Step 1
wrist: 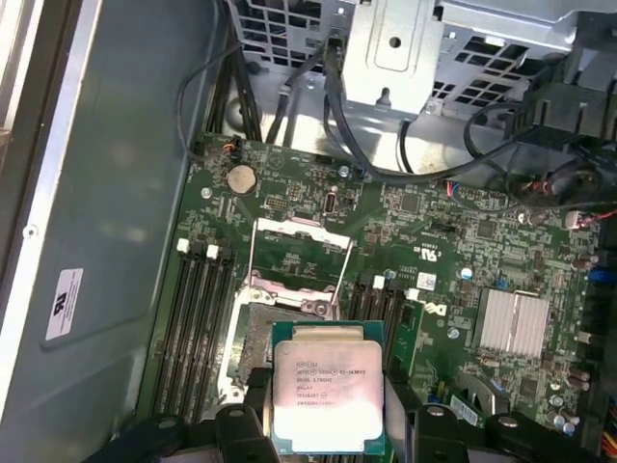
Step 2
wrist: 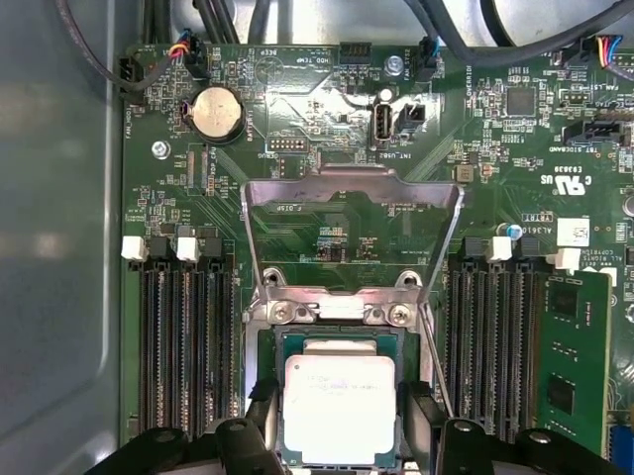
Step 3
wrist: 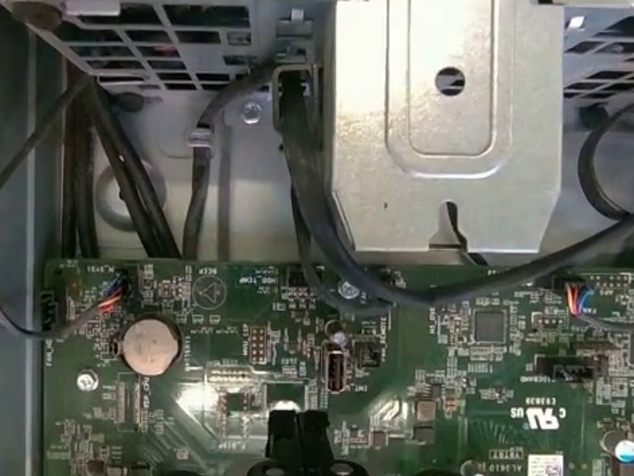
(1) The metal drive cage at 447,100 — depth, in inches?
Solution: ~4.4 inches
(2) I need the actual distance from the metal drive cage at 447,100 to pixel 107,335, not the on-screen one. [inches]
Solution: ~5.6 inches
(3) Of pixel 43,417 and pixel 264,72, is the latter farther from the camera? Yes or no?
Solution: no
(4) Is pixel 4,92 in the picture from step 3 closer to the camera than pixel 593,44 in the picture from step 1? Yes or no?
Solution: yes
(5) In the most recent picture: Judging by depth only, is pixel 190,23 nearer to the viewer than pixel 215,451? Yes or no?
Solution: yes
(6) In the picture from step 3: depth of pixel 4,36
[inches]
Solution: ~6.2 inches
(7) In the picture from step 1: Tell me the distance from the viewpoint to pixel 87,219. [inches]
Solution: ~6.6 inches
